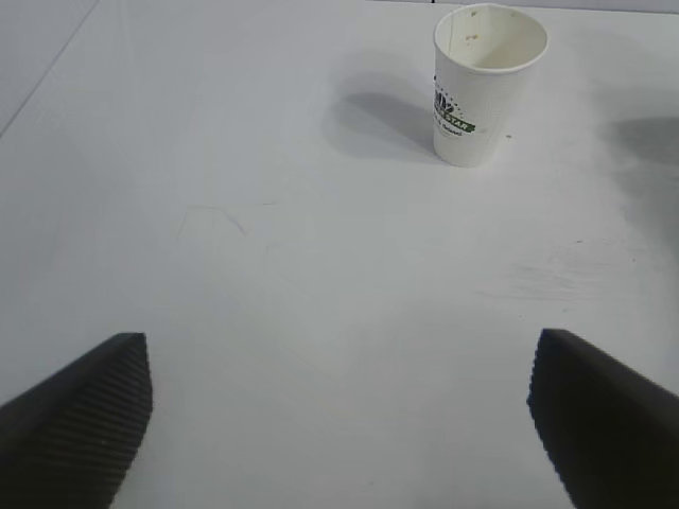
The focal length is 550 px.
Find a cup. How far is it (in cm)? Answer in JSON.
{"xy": [483, 84], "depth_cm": 38.8}
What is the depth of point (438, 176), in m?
0.477
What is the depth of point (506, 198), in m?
0.460
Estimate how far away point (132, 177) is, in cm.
48.1
